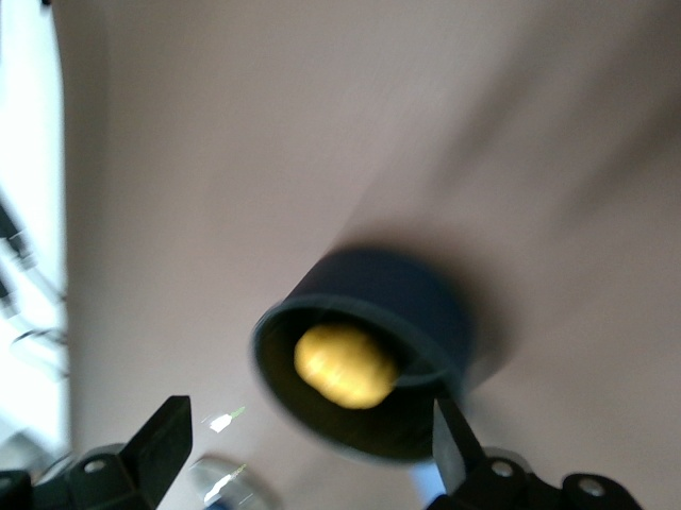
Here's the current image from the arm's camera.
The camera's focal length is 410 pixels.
how far till the fingertips are even with the potato
Reply in plain English. The forward offset of the potato from the gripper's fingertips along the gripper's axis is 16.9 centimetres.
